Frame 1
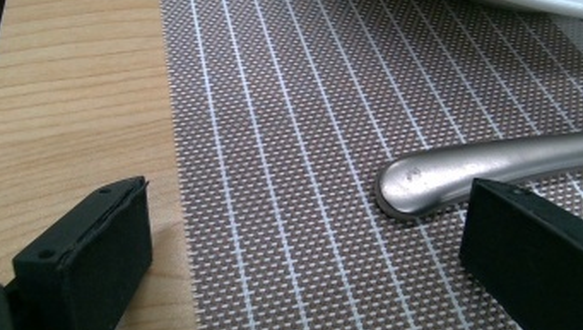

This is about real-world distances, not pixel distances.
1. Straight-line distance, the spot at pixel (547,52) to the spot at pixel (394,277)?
0.111 metres
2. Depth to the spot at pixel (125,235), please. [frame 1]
0.073 metres
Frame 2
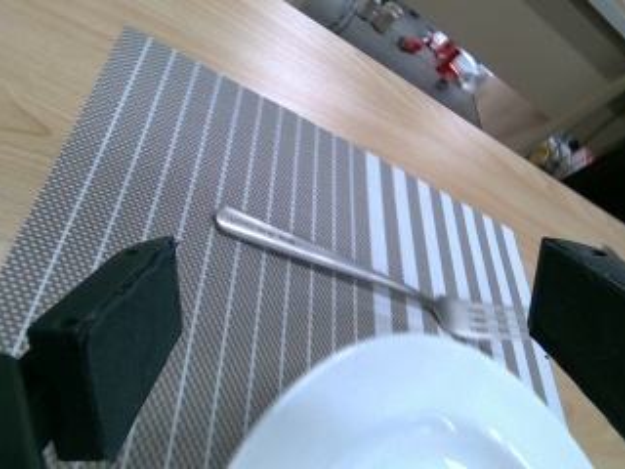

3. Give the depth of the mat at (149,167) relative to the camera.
0.180 metres
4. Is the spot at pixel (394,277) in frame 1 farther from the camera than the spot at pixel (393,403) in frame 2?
no
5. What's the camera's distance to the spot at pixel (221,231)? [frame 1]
0.102 metres
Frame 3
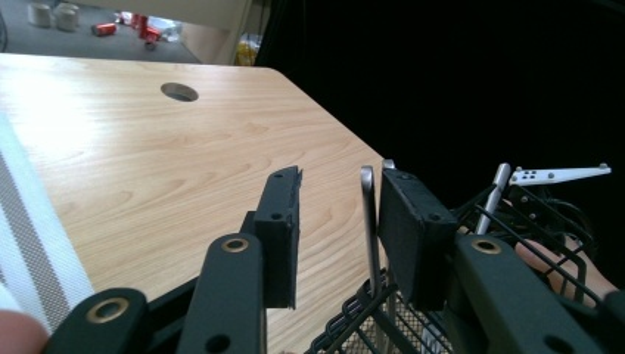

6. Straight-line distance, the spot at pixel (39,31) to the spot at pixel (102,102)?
1.836 metres
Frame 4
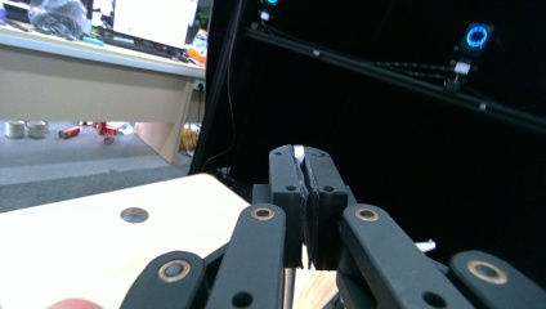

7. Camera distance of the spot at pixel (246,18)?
1.449 metres
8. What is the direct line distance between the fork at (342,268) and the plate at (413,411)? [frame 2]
0.075 metres
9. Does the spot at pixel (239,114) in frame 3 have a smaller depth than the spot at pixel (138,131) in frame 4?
yes
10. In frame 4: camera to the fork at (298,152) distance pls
0.112 metres
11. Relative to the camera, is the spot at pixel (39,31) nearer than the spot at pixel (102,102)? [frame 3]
no
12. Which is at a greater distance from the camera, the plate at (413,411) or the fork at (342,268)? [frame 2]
the fork
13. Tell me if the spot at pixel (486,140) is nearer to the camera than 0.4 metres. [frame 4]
no
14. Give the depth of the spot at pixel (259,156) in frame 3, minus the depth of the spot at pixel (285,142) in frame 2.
0.163 metres
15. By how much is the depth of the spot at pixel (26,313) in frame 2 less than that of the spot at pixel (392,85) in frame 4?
1.004 metres
